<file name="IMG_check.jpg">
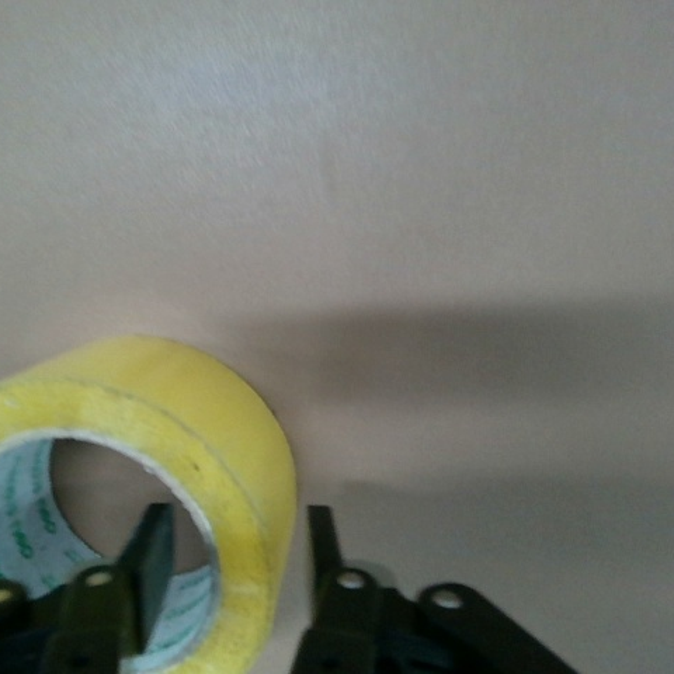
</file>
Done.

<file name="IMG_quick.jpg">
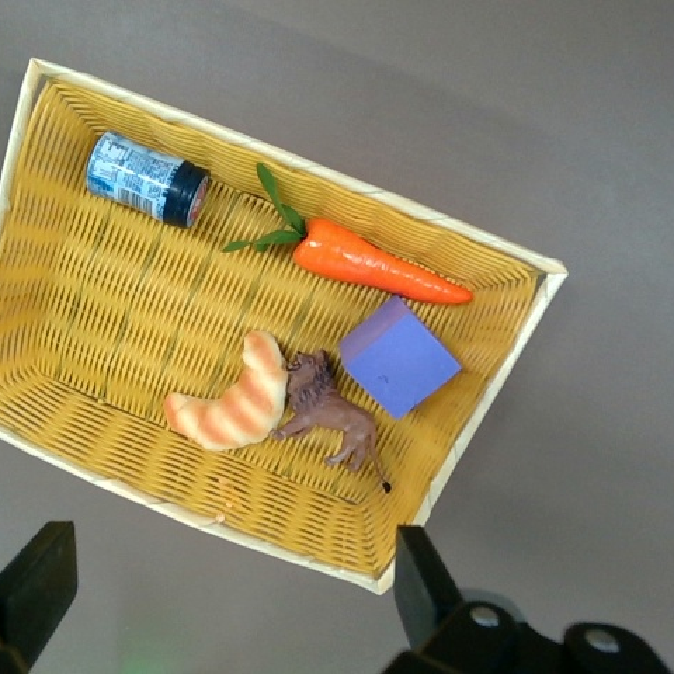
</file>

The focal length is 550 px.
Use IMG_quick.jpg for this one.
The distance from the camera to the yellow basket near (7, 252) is 16.0 in.
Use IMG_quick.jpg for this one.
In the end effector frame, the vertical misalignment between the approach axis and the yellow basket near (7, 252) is 3.8 in up.
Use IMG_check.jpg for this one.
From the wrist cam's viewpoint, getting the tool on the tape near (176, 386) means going up.
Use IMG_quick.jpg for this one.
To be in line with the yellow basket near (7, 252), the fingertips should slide 7.5 in left.
